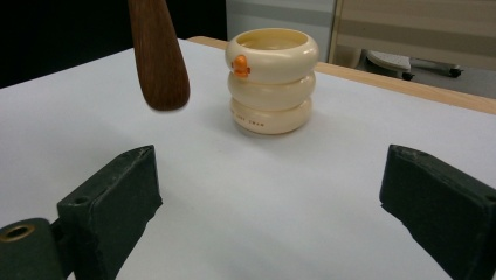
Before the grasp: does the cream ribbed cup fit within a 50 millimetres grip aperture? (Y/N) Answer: N
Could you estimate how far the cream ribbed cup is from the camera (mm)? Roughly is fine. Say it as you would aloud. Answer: two hundred fifty-six millimetres
